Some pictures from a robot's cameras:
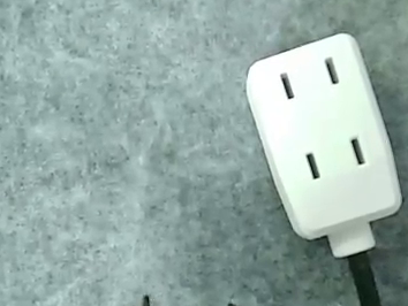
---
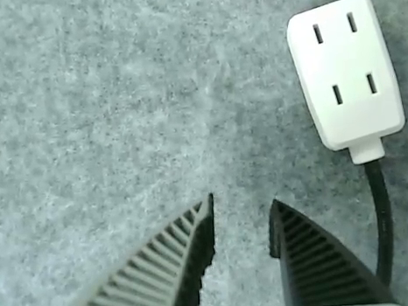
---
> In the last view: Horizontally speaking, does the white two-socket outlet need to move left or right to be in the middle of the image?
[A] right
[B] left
[B] left
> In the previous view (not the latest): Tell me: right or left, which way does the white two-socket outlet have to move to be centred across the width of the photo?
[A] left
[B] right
[A] left
